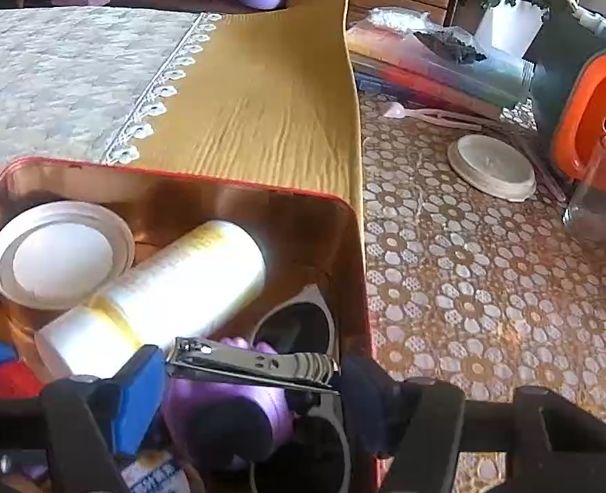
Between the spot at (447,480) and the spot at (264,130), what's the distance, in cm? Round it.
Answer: 37 centimeters
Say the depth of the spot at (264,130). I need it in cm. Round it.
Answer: 41 centimeters
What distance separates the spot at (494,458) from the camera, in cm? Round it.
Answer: 23 centimeters
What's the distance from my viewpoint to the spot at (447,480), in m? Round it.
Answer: 0.06 meters
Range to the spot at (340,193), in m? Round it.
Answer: 0.36 meters
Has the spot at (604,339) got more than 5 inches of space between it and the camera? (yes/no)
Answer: yes
